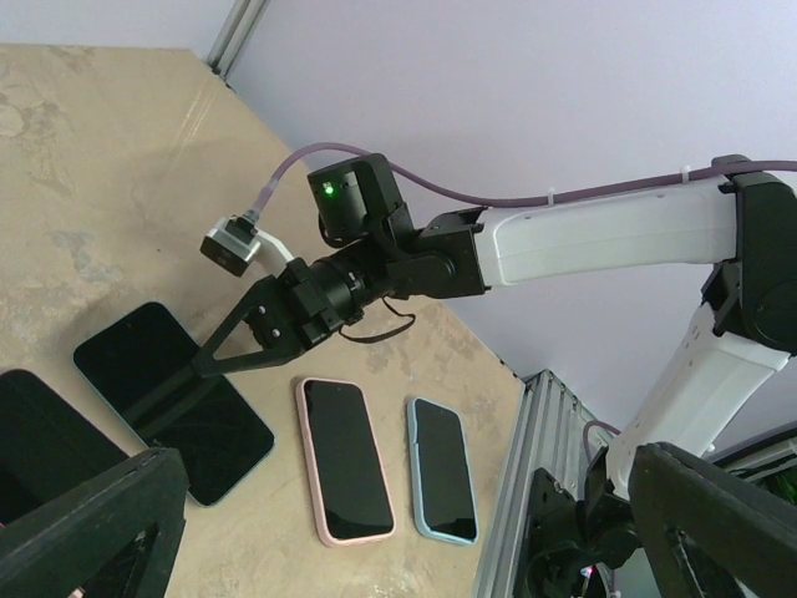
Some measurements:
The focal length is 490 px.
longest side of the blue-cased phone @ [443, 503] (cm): 15.2
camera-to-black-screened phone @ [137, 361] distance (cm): 36.1
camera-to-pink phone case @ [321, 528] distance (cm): 38.5
